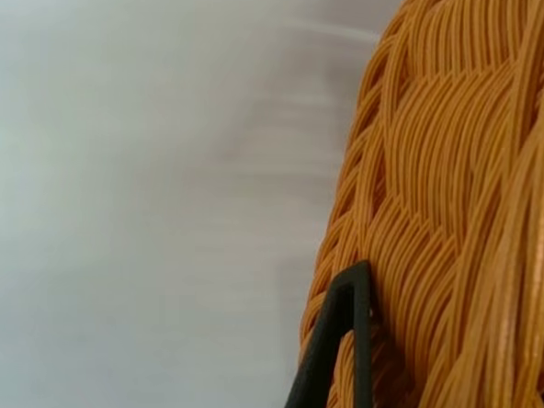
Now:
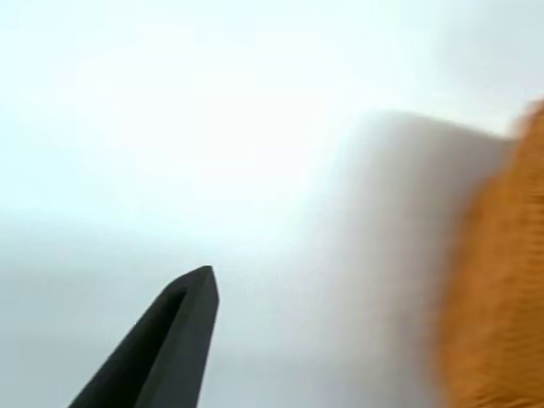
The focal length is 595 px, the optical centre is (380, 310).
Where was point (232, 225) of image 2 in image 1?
out of view
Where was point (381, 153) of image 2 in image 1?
out of view
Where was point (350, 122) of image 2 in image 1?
out of view
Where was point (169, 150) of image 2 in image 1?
out of view
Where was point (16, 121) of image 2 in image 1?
out of view
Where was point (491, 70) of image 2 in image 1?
out of view
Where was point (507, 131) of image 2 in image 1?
out of view
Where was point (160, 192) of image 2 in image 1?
out of view
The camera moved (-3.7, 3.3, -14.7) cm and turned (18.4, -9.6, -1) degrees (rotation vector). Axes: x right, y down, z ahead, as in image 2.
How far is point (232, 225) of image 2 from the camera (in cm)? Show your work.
In image 1: out of view, so can't triangulate
Depth ≈ 28.5 cm
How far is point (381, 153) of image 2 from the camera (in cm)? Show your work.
In image 1: out of view, so can't triangulate
Depth ≈ 30.7 cm
